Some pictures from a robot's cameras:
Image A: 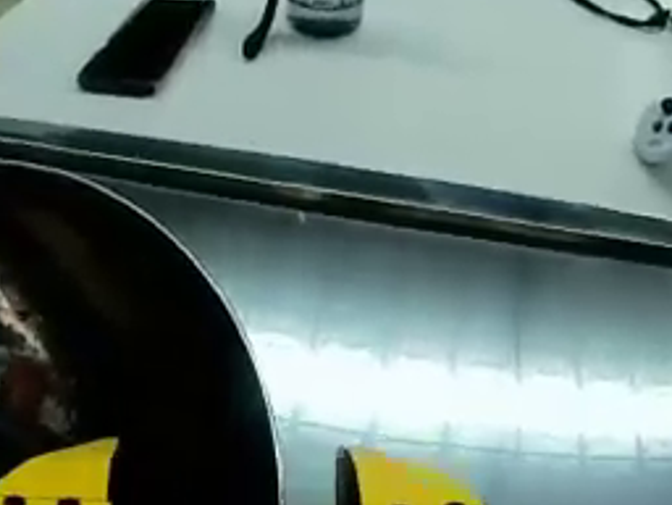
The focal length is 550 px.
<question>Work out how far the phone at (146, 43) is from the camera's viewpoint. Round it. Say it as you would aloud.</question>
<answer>Forty-four centimetres</answer>
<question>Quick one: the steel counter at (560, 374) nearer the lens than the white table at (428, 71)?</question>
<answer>Yes</answer>
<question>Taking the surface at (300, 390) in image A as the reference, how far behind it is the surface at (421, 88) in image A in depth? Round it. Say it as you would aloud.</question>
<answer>Twenty-two centimetres</answer>
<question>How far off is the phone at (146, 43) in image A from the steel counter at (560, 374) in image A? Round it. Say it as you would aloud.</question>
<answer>Forty-one centimetres</answer>
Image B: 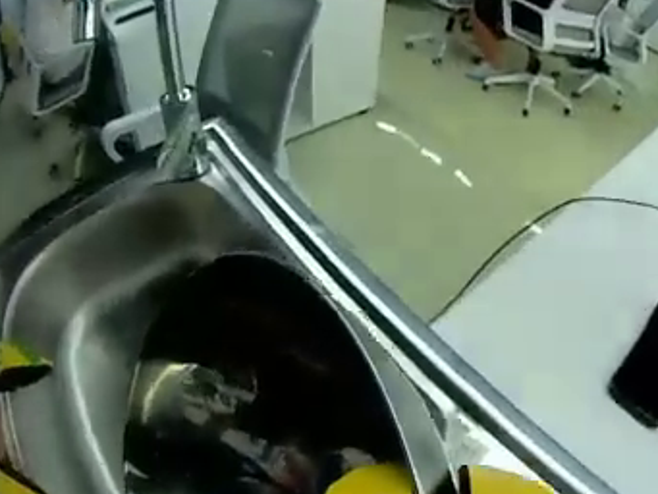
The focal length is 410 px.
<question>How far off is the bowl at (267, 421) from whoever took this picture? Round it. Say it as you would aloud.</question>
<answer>Eighteen centimetres</answer>
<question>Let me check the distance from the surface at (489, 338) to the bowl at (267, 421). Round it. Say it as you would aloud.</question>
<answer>Twenty-six centimetres</answer>
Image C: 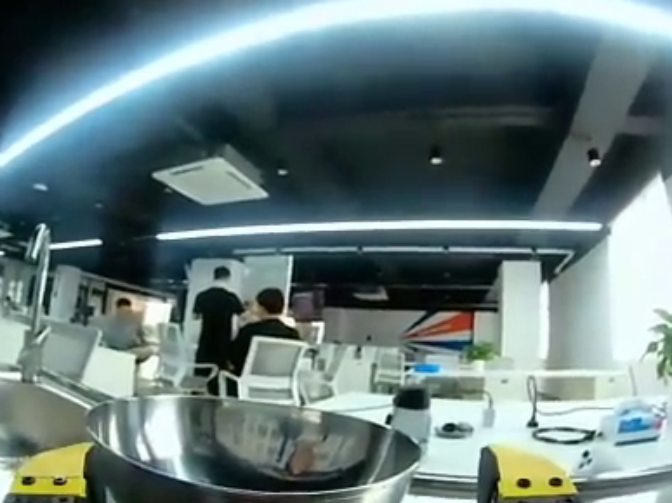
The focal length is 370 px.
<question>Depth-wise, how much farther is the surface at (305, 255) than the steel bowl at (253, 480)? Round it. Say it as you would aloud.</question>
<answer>Five hundred thirty centimetres</answer>
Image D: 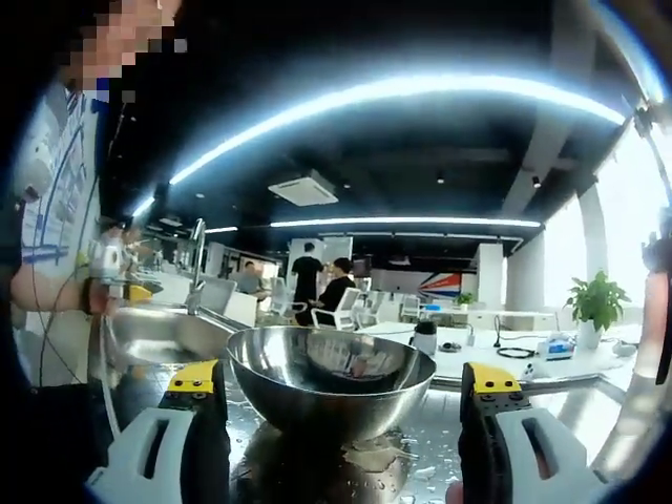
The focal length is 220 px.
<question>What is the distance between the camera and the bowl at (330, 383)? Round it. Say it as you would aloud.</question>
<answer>Twenty-three centimetres</answer>
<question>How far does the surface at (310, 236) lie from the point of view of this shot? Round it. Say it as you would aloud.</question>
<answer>Five hundred thirty-eight centimetres</answer>
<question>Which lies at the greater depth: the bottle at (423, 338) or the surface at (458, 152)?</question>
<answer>The surface at (458, 152)</answer>
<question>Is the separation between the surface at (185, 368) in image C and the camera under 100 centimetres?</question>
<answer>No</answer>
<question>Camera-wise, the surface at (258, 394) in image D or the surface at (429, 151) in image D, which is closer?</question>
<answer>The surface at (258, 394) in image D</answer>
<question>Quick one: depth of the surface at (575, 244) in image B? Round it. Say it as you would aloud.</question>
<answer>Forty-four centimetres</answer>
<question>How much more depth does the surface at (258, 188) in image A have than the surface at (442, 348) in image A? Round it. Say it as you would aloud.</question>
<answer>Four centimetres</answer>
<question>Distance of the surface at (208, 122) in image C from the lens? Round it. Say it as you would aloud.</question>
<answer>Three hundred centimetres</answer>
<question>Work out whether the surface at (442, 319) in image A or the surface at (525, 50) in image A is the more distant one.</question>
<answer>The surface at (525, 50) in image A</answer>
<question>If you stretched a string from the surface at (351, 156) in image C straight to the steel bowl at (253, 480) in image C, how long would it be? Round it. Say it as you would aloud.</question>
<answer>Three hundred forty-nine centimetres</answer>
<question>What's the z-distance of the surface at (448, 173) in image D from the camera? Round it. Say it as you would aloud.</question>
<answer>Two hundred ninety-four centimetres</answer>
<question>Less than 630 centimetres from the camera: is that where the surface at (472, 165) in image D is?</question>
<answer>Yes</answer>
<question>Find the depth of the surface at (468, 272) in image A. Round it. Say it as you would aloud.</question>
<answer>Twenty-six centimetres</answer>
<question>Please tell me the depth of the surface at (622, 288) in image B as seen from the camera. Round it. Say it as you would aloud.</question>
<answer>Thirty-nine centimetres</answer>
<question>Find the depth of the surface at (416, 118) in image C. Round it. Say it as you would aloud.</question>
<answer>Two hundred ninety-two centimetres</answer>
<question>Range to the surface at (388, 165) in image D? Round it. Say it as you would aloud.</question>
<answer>Three hundred three centimetres</answer>
